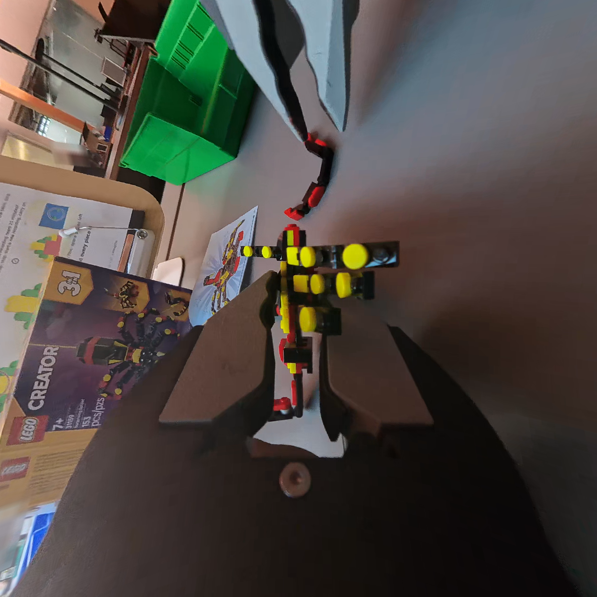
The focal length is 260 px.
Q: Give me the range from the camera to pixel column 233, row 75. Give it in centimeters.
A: 30.0 cm
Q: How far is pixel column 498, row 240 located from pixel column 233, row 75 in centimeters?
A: 34.2 cm
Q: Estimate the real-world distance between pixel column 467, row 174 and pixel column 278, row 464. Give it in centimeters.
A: 14.4 cm
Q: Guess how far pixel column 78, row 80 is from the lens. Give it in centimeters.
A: 460.3 cm
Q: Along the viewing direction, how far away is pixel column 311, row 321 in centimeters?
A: 8.6 cm
